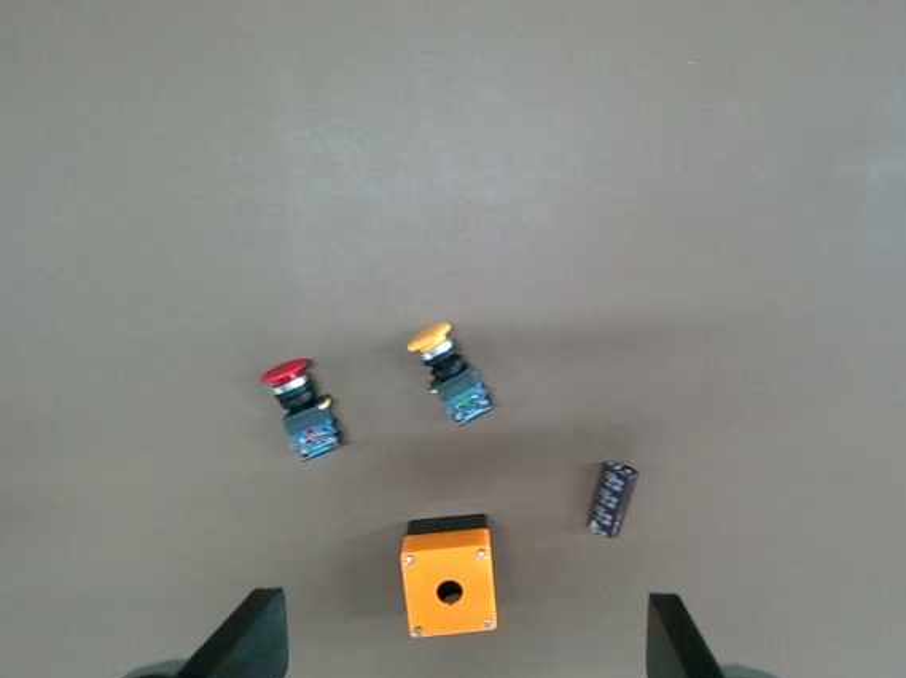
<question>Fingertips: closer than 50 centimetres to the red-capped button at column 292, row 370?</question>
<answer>yes</answer>
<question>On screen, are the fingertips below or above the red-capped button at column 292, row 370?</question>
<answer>below</answer>
